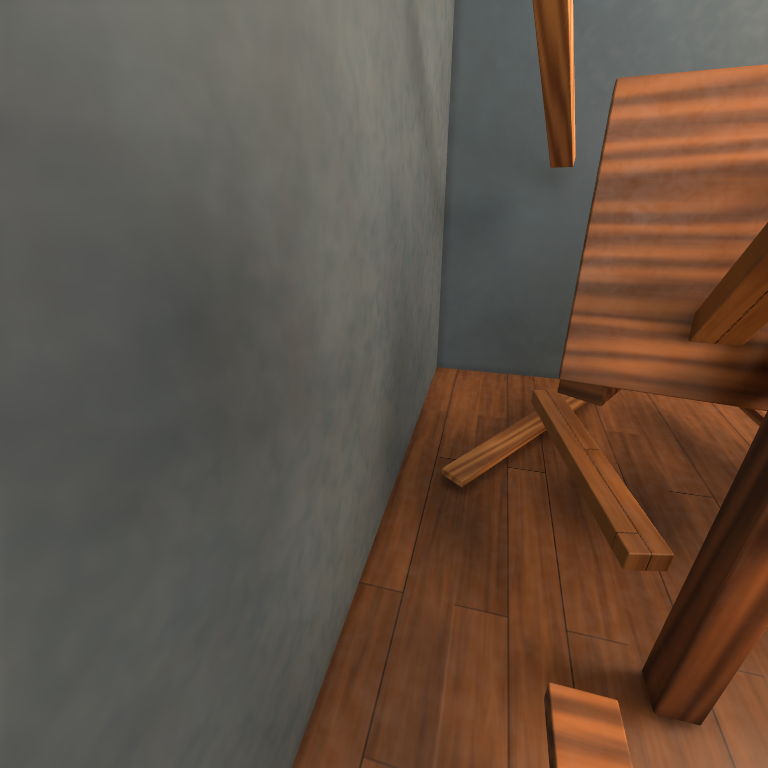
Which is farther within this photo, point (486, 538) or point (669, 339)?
point (486, 538)

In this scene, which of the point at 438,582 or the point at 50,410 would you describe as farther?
the point at 438,582

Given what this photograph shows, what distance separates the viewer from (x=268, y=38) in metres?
0.471

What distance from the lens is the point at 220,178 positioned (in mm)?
417

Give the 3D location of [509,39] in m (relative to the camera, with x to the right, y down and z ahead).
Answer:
(0.523, -1.436, 1.688)

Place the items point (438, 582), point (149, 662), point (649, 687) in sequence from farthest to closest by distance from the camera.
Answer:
1. point (438, 582)
2. point (649, 687)
3. point (149, 662)

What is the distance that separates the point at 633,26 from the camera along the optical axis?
5.172 ft

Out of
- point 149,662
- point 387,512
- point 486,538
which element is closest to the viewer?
point 149,662

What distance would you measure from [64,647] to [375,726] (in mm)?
786

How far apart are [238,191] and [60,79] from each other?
19.3cm

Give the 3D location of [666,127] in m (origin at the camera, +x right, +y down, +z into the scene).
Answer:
(0.533, -0.484, 0.764)

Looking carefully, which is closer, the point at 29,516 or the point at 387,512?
the point at 29,516

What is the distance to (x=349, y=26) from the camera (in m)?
0.687

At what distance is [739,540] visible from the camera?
64.8 cm

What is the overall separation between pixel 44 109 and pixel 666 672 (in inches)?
48.60

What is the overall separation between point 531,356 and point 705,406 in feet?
2.768

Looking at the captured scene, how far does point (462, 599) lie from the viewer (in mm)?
1101

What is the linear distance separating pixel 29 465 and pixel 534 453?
1.661 metres

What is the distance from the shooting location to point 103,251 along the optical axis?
11.87 inches

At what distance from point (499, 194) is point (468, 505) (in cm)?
146.3

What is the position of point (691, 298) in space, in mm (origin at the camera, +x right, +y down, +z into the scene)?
(608, -169, 800)

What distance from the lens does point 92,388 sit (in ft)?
0.999

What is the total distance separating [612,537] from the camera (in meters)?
0.872
